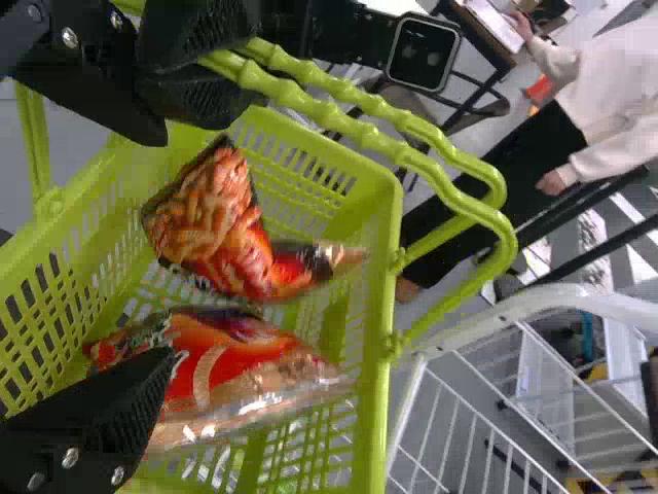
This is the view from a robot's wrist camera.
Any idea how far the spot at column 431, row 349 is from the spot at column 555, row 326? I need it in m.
2.468

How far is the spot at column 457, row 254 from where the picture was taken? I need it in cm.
169.9

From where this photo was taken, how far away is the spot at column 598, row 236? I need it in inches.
145.5

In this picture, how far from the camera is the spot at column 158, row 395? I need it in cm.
13.6

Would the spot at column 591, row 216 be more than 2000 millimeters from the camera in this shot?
yes

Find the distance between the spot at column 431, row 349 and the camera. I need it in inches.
15.4

